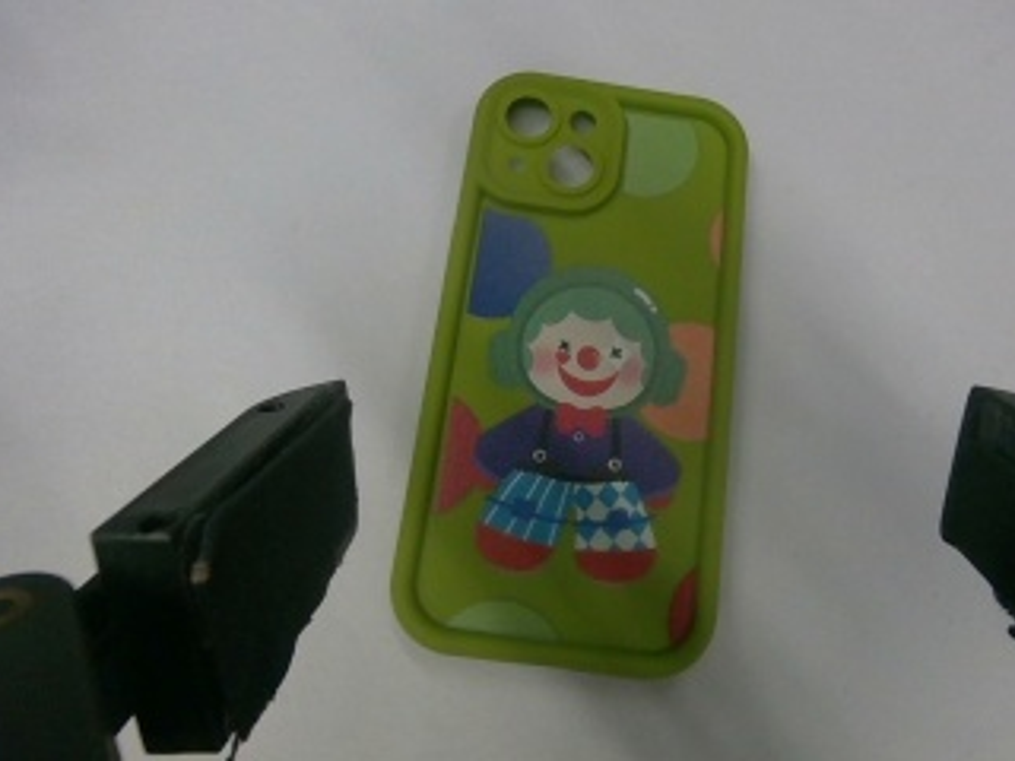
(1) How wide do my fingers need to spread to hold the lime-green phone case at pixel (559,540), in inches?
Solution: around 2.9 in
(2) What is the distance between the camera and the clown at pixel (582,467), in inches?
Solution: around 6.5 in
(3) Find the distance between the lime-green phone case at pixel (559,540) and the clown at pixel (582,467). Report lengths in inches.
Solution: around 0.7 in
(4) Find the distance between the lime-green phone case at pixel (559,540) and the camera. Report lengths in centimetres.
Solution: around 16.1 cm
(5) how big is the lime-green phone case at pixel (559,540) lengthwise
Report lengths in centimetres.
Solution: around 14.7 cm
